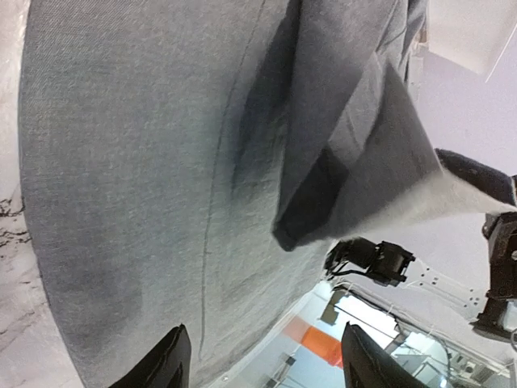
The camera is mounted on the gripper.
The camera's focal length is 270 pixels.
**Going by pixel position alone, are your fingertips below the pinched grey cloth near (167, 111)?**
yes

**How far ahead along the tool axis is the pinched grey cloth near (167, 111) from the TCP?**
about 2.5 cm

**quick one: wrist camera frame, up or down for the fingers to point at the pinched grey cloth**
up

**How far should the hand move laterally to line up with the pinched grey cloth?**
left: 3.3 cm

